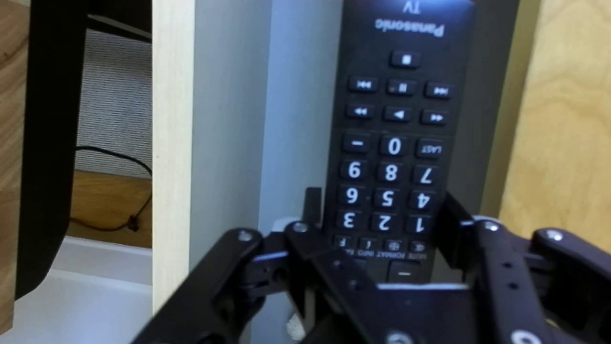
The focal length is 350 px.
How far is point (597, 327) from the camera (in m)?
0.099
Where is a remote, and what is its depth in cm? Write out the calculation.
Pixel: (394, 129)
Edge pixels: (331, 131), (453, 143)
Size in pixels = sqrt((453 - 331)^2 + (143 - 131)^2) = 123 px
Physical size ≈ 4.9 cm
Distance = focal length * physical size / size in pixels = 350 * 4.9 / 123 = 13.9 cm
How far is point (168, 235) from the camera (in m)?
0.234
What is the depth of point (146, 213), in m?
1.151
